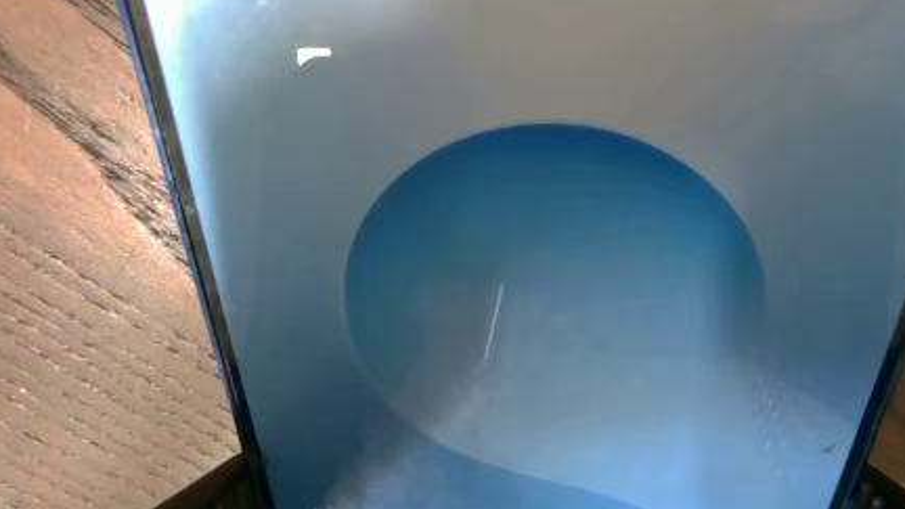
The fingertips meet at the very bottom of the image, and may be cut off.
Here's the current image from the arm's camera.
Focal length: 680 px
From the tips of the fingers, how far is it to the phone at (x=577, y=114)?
57 millimetres
